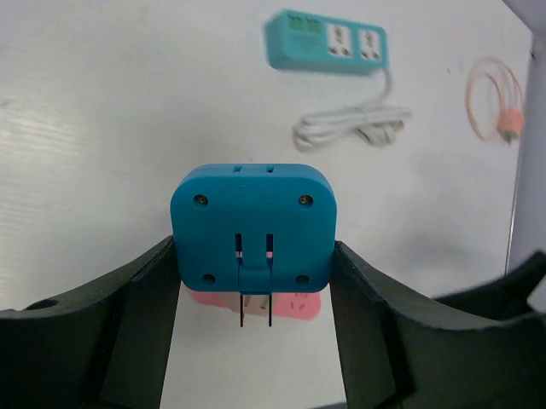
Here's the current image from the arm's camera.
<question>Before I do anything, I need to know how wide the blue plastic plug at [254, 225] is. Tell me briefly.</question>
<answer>Around 6.3 cm, I'd say.</answer>
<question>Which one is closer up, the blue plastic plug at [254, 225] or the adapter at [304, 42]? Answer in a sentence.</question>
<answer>Pretty sure it's the blue plastic plug.</answer>
